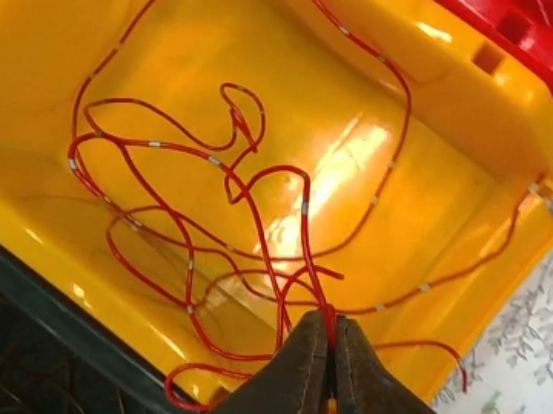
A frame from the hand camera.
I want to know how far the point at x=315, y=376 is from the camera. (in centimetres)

Roughly 9.9 centimetres from the viewpoint.

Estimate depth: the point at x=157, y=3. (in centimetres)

Roughly 23.1 centimetres.

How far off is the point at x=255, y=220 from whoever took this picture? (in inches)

Close to 9.1 inches.

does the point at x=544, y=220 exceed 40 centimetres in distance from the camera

no

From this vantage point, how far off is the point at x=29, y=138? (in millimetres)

223 millimetres from the camera.

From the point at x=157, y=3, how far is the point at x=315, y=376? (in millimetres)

It comes to 174 millimetres.

